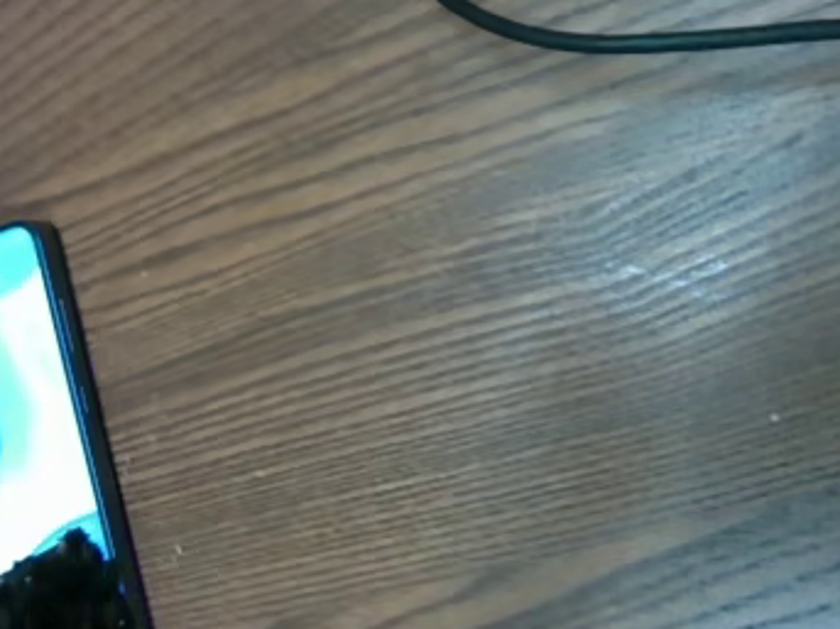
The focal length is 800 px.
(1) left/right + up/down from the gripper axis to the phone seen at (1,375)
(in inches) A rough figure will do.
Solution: The sideways and vertical offset from the gripper's axis to the phone seen at (1,375) is 7 inches to the left and 3 inches down.
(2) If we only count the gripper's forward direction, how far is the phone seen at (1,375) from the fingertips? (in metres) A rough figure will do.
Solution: Around 0.16 metres forward.
